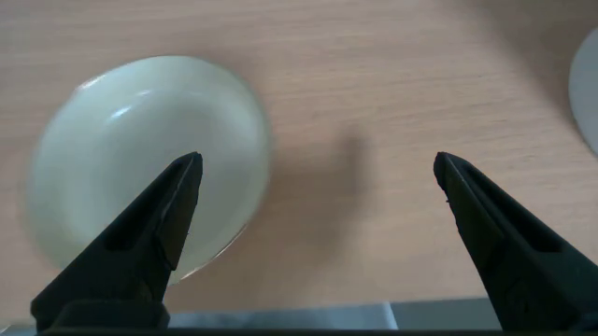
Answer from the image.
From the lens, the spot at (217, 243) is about 0.162 m away.
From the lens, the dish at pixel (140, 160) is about 0.198 m away.
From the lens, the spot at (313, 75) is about 0.213 m away.
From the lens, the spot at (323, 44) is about 0.222 m away.
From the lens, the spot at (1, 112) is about 0.221 m away.
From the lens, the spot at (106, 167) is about 0.195 m away.
